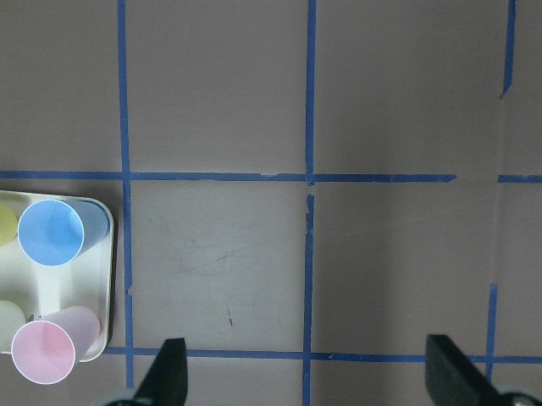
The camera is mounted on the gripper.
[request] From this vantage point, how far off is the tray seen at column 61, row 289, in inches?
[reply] 20.9 in
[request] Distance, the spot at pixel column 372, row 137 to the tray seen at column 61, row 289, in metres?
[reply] 0.460 m
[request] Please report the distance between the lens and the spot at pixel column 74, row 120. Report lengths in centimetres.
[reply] 51.1 cm
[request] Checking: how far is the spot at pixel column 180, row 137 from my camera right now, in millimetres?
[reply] 508 mm
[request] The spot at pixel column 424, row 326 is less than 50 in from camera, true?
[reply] Yes
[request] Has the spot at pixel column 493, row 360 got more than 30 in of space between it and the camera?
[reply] No
